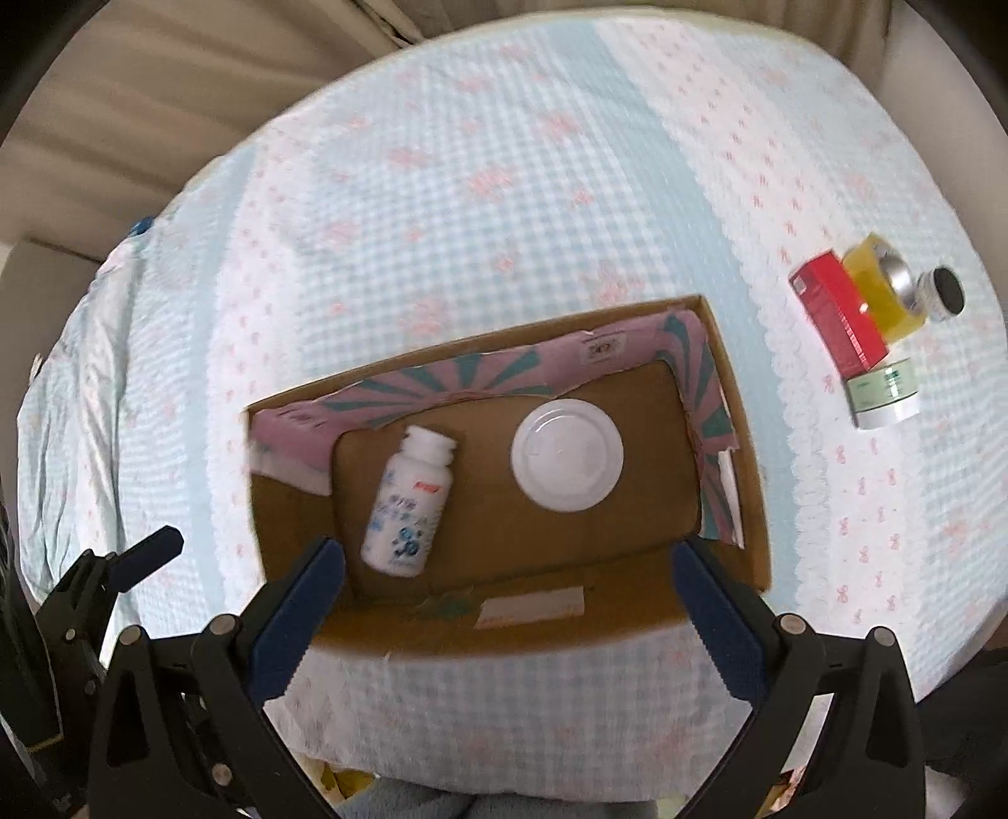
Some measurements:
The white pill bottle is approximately 47 mm in width.
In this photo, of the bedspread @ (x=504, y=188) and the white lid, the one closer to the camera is the white lid.
